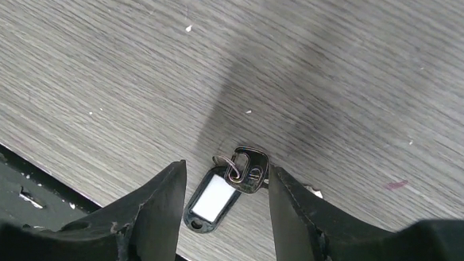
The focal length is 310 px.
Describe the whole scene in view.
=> Two dark gripper fingers reach in from the bottom of the view over a grey surface with fine diagonal grain and a few small specks and marks. Between them lies a dark tag with a white label, with a metal ring and a small dark piece by its upper end. A dark strip or edge runs across the lower left corner.
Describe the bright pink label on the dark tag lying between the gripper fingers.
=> The label on the dark tag is white, not pink.
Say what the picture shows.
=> The picture shows a dark gripper's two fingers over a grey, grained surface, with a dark tag that has a white label and a metal ring lying between them.
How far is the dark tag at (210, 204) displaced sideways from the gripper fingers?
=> From here, 0.9 cm left.
